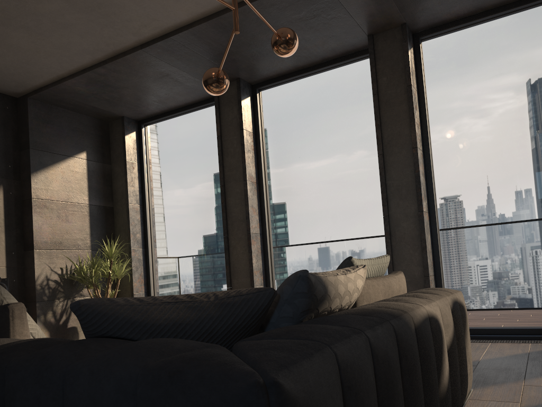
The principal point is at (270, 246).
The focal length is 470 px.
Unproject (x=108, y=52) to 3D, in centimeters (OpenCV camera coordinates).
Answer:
(-163, -194, 470)

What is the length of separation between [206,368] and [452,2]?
4.47m

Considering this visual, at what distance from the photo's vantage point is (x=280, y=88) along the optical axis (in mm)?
5467

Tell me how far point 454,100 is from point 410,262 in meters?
1.61

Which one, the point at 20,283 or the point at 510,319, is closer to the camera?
the point at 510,319

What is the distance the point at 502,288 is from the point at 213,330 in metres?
3.78

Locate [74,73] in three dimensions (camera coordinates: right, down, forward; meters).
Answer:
(-2.14, -1.88, 5.10)

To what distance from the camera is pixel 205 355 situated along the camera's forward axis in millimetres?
850

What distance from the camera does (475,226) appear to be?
438 cm

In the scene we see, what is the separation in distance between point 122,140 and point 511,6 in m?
4.80

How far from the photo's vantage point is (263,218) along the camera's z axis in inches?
217

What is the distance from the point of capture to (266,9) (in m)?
4.05

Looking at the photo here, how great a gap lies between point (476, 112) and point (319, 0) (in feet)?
5.81

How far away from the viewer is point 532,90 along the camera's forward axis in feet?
13.6

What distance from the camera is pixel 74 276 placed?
5850 mm

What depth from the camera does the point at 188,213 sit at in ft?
20.2

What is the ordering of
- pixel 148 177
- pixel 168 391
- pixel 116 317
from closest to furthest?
pixel 168 391
pixel 116 317
pixel 148 177

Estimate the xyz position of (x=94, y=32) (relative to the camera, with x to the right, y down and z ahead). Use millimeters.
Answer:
(-1624, -1969, 4300)

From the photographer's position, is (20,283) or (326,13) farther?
(20,283)

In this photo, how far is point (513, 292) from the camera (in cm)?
421

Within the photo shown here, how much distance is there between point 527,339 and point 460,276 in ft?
2.57

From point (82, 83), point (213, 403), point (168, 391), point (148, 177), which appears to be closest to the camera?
point (213, 403)

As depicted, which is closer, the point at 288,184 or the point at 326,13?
the point at 326,13
